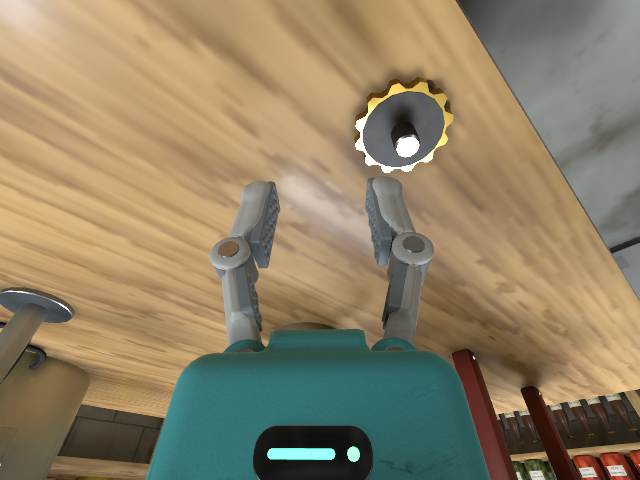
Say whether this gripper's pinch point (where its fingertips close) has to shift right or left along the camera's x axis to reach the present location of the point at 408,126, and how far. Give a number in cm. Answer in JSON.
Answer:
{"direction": "right", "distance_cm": 4.1}

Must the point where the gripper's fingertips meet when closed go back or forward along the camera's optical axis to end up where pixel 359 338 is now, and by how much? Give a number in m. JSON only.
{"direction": "back", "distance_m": 0.055}

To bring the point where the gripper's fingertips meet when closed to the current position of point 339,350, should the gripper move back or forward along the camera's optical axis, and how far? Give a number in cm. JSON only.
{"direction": "back", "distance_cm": 5.7}

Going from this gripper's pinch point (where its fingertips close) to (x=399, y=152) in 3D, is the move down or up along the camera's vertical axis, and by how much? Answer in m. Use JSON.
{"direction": "up", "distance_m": 0.029}

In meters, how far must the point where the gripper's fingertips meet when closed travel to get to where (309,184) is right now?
0.065

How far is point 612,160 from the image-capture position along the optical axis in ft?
3.810

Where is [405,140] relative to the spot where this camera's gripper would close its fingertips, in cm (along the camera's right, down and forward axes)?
(3.9, -3.3, 1.7)

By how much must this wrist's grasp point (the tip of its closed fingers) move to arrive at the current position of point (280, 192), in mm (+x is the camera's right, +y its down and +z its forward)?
(-25, -17, 65)

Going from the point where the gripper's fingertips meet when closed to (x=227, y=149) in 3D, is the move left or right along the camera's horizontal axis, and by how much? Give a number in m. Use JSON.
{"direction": "left", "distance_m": 0.051}

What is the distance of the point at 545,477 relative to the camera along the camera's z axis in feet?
4.963

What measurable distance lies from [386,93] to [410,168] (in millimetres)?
44

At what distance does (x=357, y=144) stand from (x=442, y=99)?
4.3 centimetres

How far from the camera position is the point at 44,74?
0.136 metres

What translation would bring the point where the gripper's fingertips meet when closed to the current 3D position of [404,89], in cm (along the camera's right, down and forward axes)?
(3.7, -5.5, 1.4)

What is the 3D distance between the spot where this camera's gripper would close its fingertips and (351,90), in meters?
0.063

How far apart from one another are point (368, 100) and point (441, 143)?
4.5 centimetres

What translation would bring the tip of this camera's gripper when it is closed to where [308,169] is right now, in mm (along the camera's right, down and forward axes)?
(-7, -28, 53)

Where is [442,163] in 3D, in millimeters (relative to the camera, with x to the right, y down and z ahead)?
(69, -43, 169)

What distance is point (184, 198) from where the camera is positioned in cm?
18.9

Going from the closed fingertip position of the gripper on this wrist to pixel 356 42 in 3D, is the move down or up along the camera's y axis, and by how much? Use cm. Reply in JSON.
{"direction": "up", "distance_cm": 7.1}
